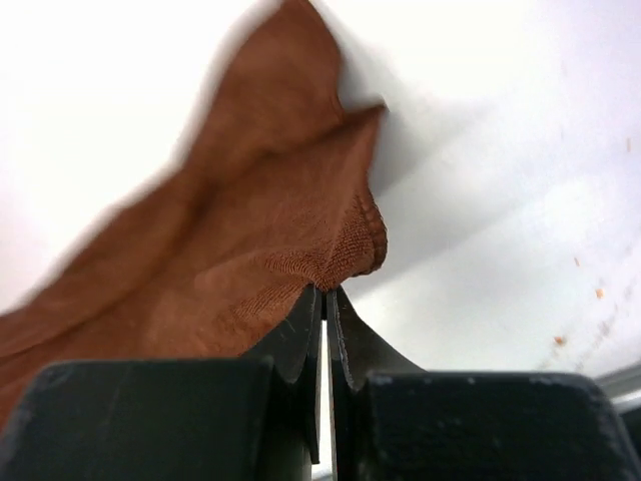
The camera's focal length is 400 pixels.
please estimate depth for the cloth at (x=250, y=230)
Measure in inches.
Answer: ~11.0 in
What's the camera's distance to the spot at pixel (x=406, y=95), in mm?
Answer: ~240 mm
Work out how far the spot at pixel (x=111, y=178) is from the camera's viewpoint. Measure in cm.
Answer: ~32.7 cm
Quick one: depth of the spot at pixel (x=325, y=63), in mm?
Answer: ~241 mm
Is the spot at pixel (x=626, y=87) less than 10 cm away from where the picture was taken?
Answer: No
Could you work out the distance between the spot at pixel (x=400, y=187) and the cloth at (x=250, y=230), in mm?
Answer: ~108 mm
